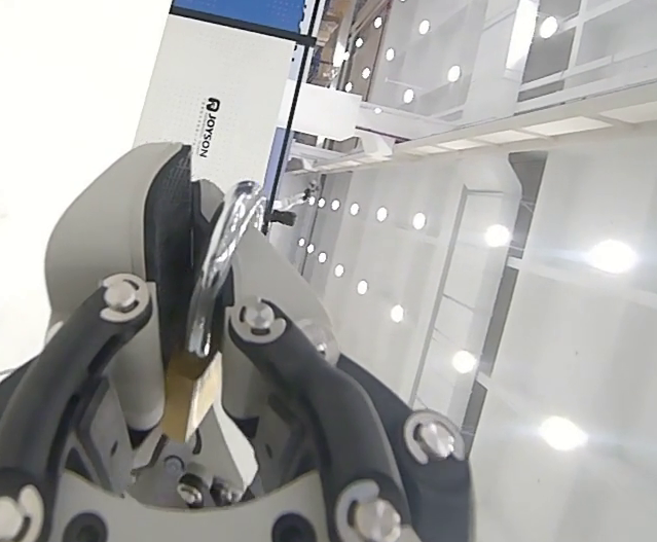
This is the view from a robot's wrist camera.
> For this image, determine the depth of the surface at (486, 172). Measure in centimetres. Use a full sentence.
The depth of the surface at (486, 172) is 511.7 cm.
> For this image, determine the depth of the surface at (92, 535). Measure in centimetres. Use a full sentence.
The depth of the surface at (92, 535) is 6.3 cm.
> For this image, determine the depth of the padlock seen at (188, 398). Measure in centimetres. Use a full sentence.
The depth of the padlock seen at (188, 398) is 11.6 cm.
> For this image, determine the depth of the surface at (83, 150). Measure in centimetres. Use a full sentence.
The depth of the surface at (83, 150) is 45.1 cm.
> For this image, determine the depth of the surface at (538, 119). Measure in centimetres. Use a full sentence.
The depth of the surface at (538, 119) is 414.0 cm.
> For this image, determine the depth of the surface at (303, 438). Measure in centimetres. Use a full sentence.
The depth of the surface at (303, 438) is 8.2 cm.
